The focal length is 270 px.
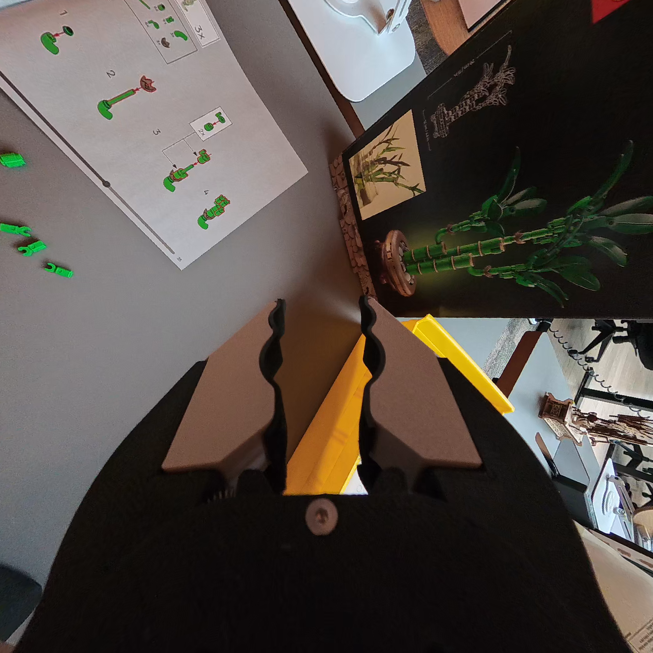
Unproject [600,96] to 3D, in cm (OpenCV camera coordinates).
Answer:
(14.1, -11.8, 14.1)

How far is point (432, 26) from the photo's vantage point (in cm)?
22.5

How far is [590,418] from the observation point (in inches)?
20.25

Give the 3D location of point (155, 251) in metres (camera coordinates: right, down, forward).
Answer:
(-0.148, -0.065, 0.238)

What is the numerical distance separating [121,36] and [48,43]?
50 millimetres

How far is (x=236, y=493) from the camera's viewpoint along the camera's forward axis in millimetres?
61

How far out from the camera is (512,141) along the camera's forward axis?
17.6 centimetres

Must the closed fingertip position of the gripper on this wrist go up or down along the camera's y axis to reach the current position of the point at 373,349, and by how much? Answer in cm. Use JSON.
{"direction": "down", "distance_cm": 2.2}

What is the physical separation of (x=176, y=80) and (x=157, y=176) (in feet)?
0.283

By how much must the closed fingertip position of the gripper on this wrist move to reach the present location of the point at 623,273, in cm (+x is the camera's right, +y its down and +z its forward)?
(17.2, -1.7, 0.4)

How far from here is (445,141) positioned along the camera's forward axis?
0.682 ft

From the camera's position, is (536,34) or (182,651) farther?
(536,34)

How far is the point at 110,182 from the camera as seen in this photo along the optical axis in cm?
22.0

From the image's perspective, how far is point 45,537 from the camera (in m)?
0.209

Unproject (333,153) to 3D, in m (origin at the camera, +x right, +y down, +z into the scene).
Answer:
(0.008, -0.204, 0.322)

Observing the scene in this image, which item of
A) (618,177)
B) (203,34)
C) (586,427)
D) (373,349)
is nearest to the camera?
(373,349)

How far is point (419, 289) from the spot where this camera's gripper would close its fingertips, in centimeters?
15.9

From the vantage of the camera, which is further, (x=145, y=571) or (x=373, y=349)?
(x=373, y=349)

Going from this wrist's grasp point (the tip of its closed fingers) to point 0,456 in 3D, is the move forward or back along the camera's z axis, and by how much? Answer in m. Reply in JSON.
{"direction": "forward", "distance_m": 0.042}

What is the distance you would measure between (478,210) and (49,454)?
375 millimetres

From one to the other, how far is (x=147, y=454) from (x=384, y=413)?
0.059 metres

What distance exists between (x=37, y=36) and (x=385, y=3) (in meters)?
0.373

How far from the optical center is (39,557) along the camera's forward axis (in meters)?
0.208

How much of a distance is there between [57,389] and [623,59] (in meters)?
0.398

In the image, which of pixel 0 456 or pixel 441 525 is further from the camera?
pixel 0 456

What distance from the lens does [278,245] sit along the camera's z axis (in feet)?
0.966

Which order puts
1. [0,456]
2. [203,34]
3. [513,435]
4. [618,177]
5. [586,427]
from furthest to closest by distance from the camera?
[586,427] > [203,34] > [0,456] > [618,177] > [513,435]
